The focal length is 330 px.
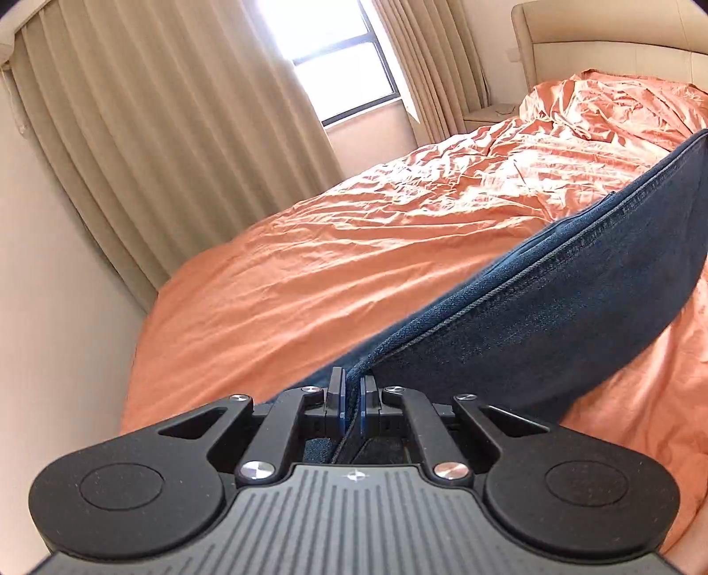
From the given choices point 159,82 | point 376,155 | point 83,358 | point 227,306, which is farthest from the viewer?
point 376,155

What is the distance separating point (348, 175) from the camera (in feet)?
6.074

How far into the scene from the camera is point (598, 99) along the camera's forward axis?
0.798 m

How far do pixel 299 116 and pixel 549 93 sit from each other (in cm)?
123.9

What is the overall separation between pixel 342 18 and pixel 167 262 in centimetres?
181.4

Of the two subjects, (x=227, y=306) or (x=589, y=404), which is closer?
(x=589, y=404)

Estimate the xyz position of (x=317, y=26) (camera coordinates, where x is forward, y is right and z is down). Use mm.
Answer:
(1483, -227, -1612)

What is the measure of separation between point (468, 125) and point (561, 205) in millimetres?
1455

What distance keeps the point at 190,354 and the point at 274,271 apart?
1.022ft

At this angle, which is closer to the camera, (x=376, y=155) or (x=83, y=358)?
(x=83, y=358)

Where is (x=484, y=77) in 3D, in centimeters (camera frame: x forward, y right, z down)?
(176.3, 87.3, -148.3)

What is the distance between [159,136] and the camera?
1334 mm

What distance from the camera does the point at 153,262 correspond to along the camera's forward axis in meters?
1.620

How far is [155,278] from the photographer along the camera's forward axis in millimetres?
1642

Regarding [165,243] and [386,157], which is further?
[386,157]

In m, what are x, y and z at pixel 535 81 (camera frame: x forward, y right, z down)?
(1.307, 0.969, -1.159)

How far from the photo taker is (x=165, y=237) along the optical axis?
1.592 metres

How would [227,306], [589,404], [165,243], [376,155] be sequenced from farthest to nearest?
1. [376,155]
2. [165,243]
3. [227,306]
4. [589,404]

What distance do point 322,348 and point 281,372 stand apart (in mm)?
84

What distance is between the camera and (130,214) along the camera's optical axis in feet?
4.767

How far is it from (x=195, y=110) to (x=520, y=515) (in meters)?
1.826

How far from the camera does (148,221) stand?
152.1 cm

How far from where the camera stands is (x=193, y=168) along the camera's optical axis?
1.478 metres
